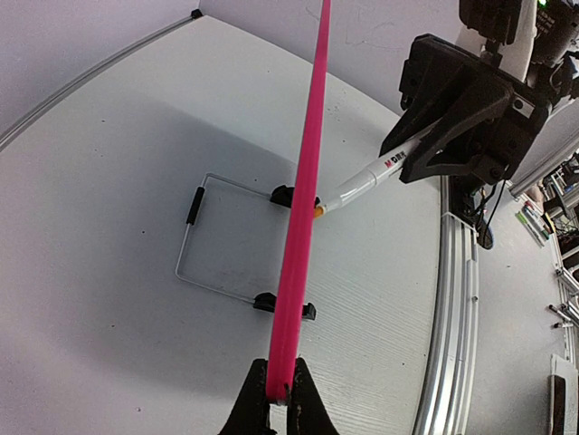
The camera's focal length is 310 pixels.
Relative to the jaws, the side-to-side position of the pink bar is 0.004 meters to the right.
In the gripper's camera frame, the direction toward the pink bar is up.
